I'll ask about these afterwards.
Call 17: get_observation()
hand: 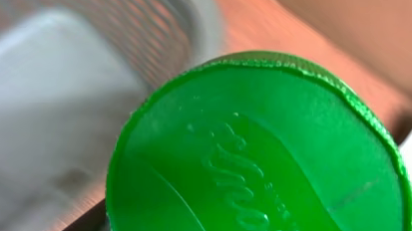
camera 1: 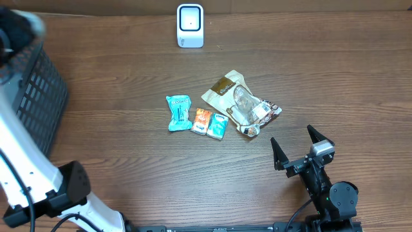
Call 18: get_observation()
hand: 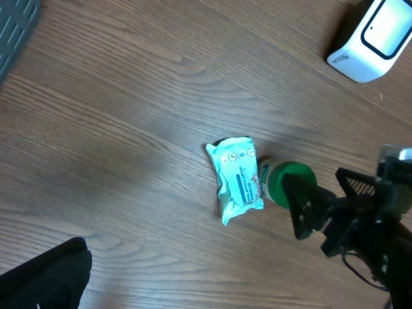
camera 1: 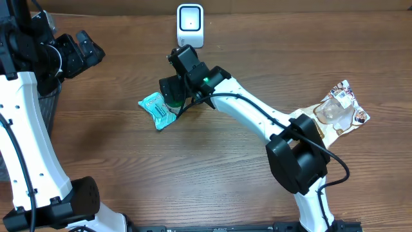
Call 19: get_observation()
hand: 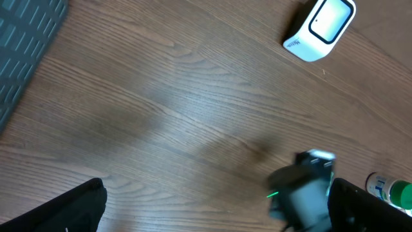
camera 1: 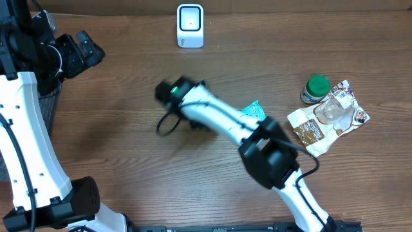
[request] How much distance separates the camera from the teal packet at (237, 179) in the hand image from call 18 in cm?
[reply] 41.5
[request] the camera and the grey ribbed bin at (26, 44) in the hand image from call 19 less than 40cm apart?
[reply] yep
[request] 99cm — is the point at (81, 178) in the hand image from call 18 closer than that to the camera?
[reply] yep
